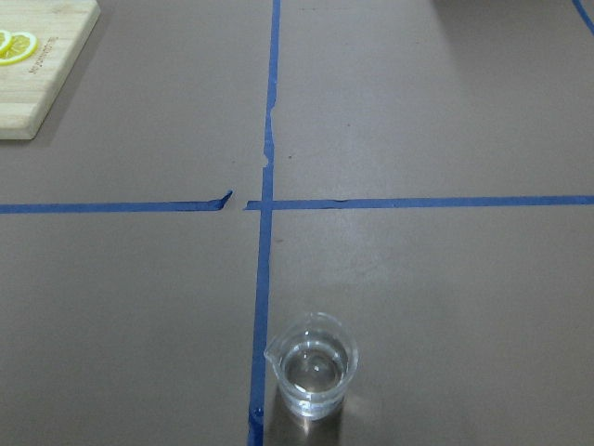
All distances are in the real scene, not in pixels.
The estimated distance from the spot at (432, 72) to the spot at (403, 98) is 6.2 centimeters.
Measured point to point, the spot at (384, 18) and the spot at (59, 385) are 53.3 centimeters apart.
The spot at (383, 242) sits 35.8 centimeters from the camera.
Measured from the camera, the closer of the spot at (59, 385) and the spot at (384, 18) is the spot at (59, 385).
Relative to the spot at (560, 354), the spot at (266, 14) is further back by 25.9 centimeters.
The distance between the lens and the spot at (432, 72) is 49.0 centimeters.
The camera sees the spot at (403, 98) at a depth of 46.3 centimeters.
